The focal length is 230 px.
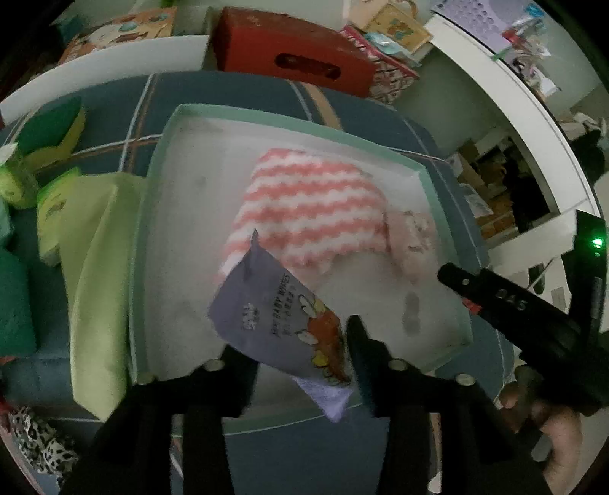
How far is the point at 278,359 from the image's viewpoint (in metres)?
0.08

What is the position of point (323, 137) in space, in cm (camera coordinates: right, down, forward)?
(2.0, -12.5, 21.2)

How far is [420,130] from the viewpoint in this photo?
39.1 centimetres

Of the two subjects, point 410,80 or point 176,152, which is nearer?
point 176,152

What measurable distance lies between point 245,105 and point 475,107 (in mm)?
1405

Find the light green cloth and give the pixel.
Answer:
(95,267)

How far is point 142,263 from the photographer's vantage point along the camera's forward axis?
0.12 m

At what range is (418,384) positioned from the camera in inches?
2.57

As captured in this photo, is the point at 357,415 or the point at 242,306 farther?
the point at 357,415

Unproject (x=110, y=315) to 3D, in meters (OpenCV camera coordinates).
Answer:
(-0.112, 0.031, 0.099)

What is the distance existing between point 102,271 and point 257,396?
0.12 metres

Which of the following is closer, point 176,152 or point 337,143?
point 176,152

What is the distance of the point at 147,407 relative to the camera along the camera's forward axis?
52 millimetres

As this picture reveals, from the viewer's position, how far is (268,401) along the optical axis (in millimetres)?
135

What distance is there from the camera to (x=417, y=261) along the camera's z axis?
18.1cm

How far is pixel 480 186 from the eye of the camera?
1.972 ft

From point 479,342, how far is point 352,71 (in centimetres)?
56.4

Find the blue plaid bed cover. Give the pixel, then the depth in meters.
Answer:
(244, 95), 0.223 meters

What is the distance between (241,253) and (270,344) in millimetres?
72

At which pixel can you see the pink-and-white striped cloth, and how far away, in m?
[308,206], 0.160 m
